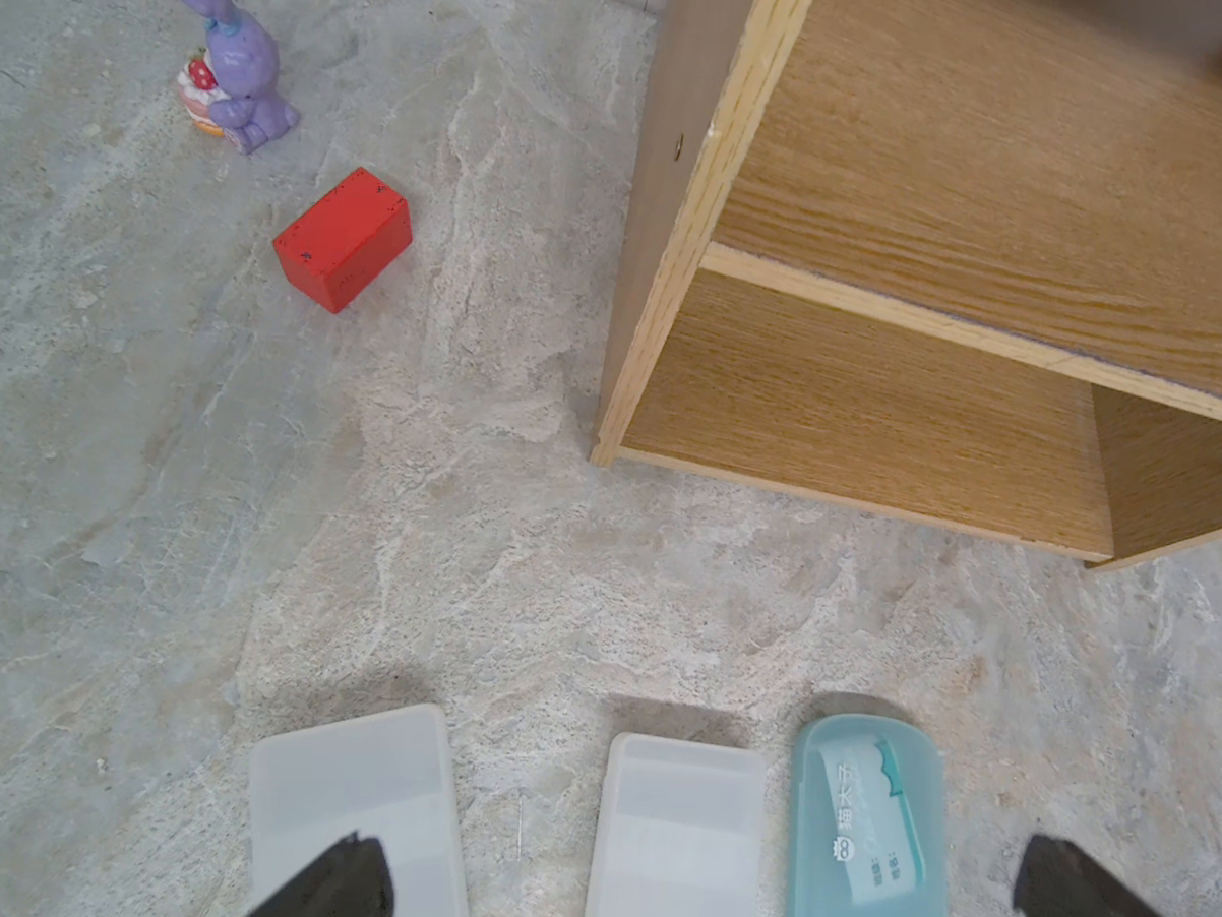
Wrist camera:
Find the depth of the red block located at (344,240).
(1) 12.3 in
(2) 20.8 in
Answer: (1)
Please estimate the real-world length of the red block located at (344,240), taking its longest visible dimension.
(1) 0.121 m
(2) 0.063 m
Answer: (2)
